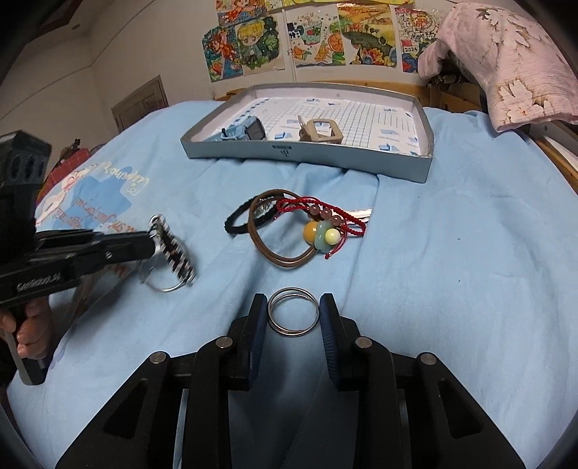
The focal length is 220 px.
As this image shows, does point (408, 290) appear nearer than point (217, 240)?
Yes

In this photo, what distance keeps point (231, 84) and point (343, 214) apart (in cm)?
134.0

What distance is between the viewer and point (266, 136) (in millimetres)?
298

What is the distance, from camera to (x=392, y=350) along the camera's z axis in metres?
0.084

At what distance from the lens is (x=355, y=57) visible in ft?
2.460

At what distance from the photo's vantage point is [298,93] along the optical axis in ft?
1.264

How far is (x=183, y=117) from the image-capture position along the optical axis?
14.92 inches

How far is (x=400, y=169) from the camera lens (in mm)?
200

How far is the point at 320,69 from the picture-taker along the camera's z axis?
33.65 inches

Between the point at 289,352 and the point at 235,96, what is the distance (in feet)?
1.528

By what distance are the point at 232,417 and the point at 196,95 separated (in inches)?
64.22

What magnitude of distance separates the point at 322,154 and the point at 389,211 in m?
0.111

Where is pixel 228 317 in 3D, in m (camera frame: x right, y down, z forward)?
(-0.034, 0.041, 0.114)

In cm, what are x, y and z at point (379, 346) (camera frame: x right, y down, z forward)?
(3.3, 3.9, 7.3)

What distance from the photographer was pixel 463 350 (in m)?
0.068

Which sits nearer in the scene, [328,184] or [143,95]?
[328,184]

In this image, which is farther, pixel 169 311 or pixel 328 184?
pixel 328 184

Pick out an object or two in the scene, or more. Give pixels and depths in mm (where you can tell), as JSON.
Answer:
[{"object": "blue watch", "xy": [246, 131], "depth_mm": 252}, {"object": "beige clip", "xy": [320, 132]}, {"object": "blue sheet", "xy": [452, 253], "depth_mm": 108}, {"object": "tray", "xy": [307, 153], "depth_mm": 232}, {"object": "small ring", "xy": [293, 316]}]
